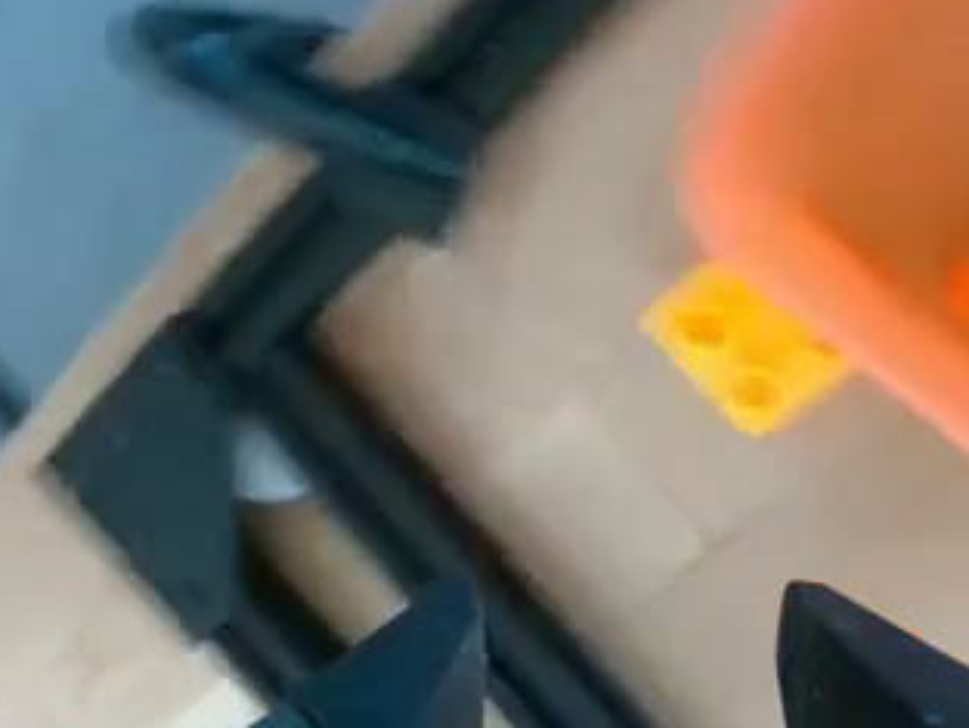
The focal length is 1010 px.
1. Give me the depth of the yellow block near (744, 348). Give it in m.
0.195 m.
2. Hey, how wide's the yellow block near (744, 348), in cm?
2.3 cm.
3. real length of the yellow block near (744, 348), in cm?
3.5 cm.
